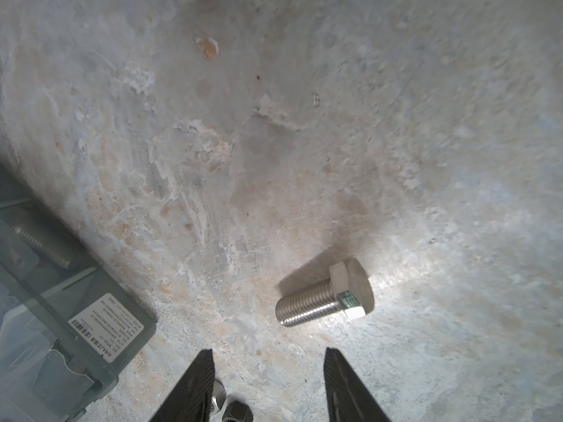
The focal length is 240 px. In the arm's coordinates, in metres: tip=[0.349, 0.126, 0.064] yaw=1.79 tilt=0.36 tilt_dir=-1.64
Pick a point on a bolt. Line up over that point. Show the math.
Bolt: at (345, 293)
Where the gripper would land: (291, 298)
Error right in the image ≈ 0.028 m
Error up in the image ≈ 0.014 m
Image right, in the arm's axes = (cos(yaw), sin(yaw)) = (cos(1.79), sin(1.79)) = (-0.217, 0.976)
Image up, in the arm's axes = (-sin(yaw), cos(yaw)) = (-0.976, -0.217)
Move = error right * image right + error up * image up = 0.028 * (-0.217, 0.976) + 0.014 * (-0.976, -0.217) = (-0.020, 0.024) m
Target = tip + move = (0.349, 0.126) + (-0.020, 0.024) = (0.329, 0.150) m
Length of the move = sqrt((-0.020)^2 + 0.024^2) = 0.031 m
Lined up before the move (within 0.02 m)? 0.031 >= 0.02, so no
